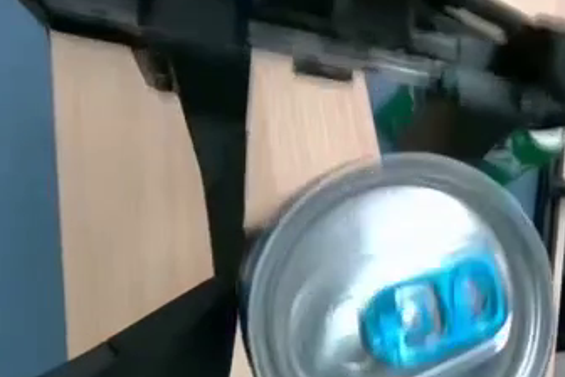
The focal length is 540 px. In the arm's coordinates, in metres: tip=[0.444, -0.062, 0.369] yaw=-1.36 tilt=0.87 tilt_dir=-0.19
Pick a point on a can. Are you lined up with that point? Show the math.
Can: at (399, 307)
Going straight down, the gripper lands at: (417, 302)
Offset right in the image ≈ -0.010 m
Offset up in the image ≈ -0.004 m
Image right, in the arm's axes = (cos(yaw), sin(yaw)) = (cos(-1.36), sin(-1.36)) = (0.209, -0.978)
Image up, in the arm's axes = (-sin(yaw), cos(yaw)) = (0.978, 0.209)
Move = offset right × image right + offset up × image up = -0.010 × (0.209, -0.978) + (-0.004) × (0.978, 0.209) = (-0.006, 0.009) m
Goal = tip + move = (0.444, -0.062) + (-0.006, 0.009) = (0.438, -0.053) m
Distance to move = √((-0.006)² + 0.009²) = 0.011 m
Lined up (within 0.02 m)? 0.011 < 0.02, so yes
